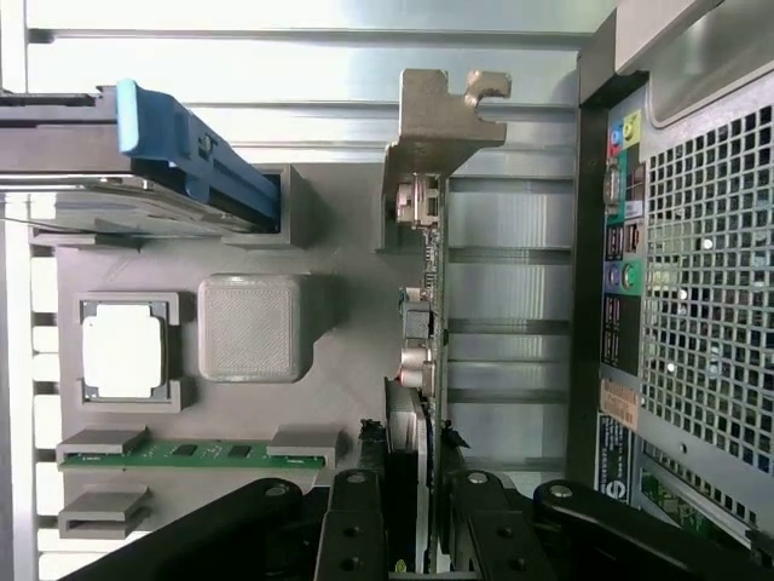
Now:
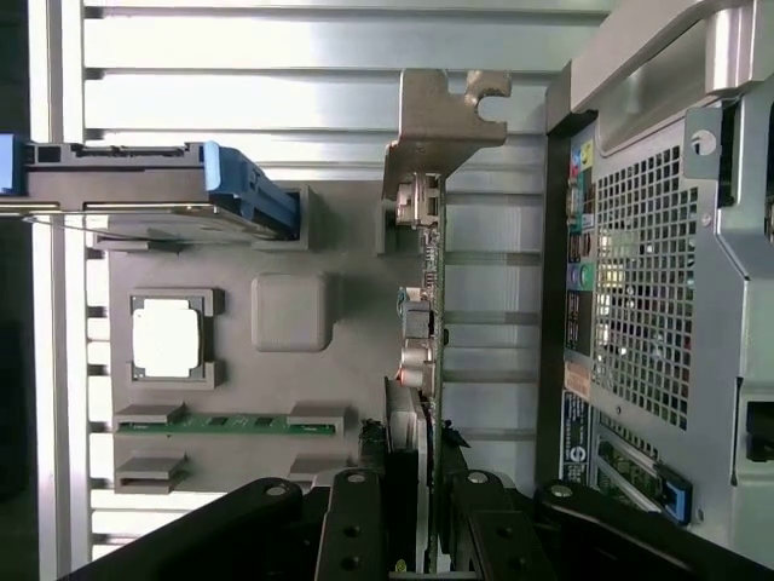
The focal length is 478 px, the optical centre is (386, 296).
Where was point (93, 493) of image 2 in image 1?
[40, 534]
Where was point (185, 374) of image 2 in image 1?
[146, 394]
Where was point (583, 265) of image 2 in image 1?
[627, 264]
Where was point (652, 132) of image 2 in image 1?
[738, 87]
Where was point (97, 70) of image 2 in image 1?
[44, 33]
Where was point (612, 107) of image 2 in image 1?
[668, 66]
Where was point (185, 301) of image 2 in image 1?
[146, 307]
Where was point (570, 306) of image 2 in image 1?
[607, 313]
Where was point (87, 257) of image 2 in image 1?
[33, 254]
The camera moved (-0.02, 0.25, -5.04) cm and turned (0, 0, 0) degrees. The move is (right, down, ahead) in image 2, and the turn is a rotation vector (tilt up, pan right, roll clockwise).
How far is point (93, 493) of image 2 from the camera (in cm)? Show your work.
In image 1: (40, 534)
Lens distortion: small
Without the rotation = (40, 534) rotated by (0, 0, 0) degrees = (40, 534)
Shift in x = 40 - 93 = -53 px
Pixels from centre = 40 - 386 = -346 px
Depth = (focal length * move right - pixels from centre * move ahead) / shift = (478 * (-0.02) - (-346) * (-5.04)) / (-53) = (-9.56 - 1743.84) / (-53) = -1753.4 / (-53) = 33.1 cm
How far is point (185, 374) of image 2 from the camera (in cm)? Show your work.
In image 1: (146, 394)
Lens distortion: small
Without the rotation = (146, 394) rotated by (0, 0, 0) degrees = (146, 394)
Shift in x = 146 - 185 = -39 px
Pixels from centre = 146 - 386 = -240 px
Depth = (focal length * move right - pixels from centre * move ahead) / shift = (478 * (-0.02) - (-240) * (-5.04)) / (-39) = (-9.56 - 1209.6) / (-39) = -1219.16 / (-39) = 31.3 cm
